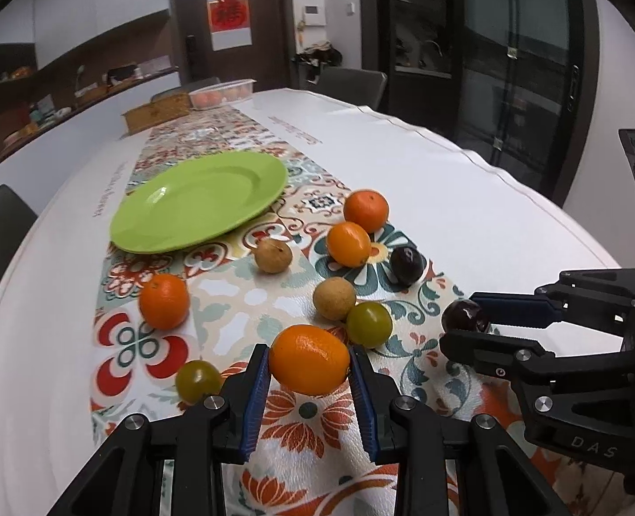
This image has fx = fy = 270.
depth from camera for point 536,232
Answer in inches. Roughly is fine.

I'd estimate 10 in.

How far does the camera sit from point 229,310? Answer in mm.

Approximately 187 mm.

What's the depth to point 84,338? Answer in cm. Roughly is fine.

16 cm from the camera.

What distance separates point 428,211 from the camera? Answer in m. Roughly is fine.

About 0.27 m from the camera.

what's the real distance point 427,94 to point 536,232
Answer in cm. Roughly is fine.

~231 cm

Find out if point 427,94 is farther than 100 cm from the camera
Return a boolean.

True

